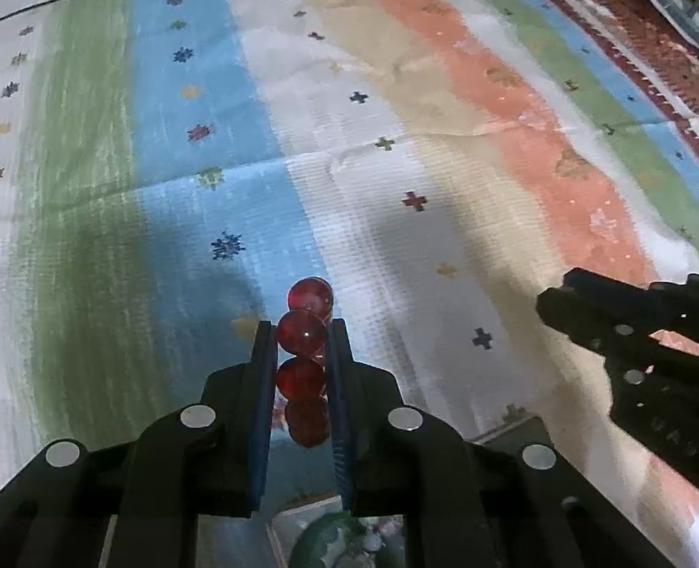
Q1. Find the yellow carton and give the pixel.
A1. No yellow carton in view.

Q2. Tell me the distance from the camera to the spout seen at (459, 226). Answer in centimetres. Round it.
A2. Not in frame.

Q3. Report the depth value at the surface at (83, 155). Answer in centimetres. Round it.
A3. About 30cm.

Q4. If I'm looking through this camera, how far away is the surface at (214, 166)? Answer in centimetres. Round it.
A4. About 32cm.

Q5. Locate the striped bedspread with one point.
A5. (150, 130)

